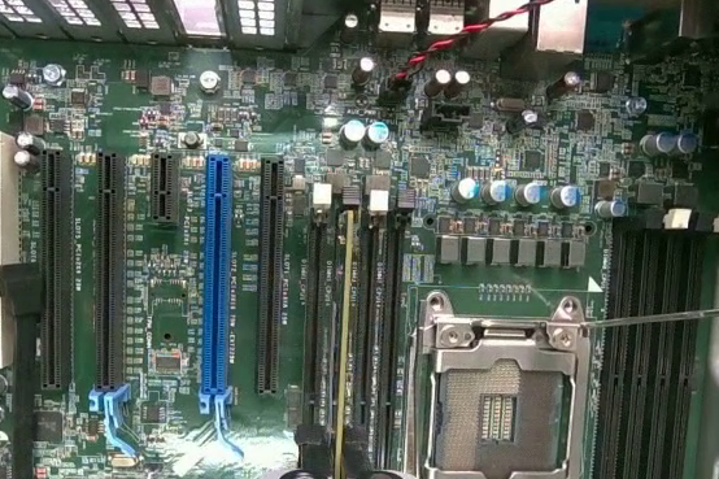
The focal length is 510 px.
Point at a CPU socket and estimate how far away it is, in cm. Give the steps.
Pixel: (509, 378)
Endpoints: (430, 399), (585, 404)
Span in the image = √((585 - 430)² + (404 - 399)²) = 155 px
Actual span ≈ 6.7 cm
Distance from the camera = focal length × actual span / span in the image = 510 × 6.7 / 155 = 22.0 cm
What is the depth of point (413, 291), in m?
0.205
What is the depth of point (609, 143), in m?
0.206
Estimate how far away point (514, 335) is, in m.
0.206
